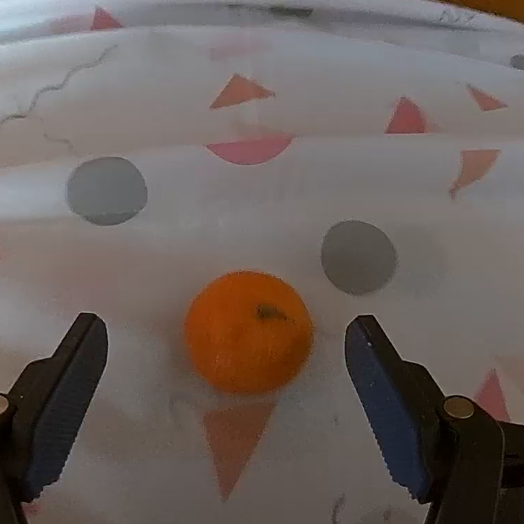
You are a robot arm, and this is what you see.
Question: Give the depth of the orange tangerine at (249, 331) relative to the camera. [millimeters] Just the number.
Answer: 114

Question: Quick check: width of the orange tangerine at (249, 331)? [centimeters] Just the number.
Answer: 3.9

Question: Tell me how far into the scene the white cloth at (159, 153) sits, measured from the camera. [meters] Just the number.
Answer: 0.157

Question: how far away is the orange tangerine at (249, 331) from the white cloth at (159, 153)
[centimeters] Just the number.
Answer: 7.6

